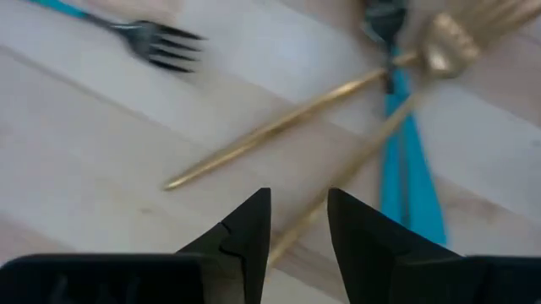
To grasp the turquoise handle seen at (x=421, y=187), the jaws have to slide right.
Along where the gripper points, the separation between its tips and the turquoise handle seen at (x=421, y=187) is 34 millimetres.
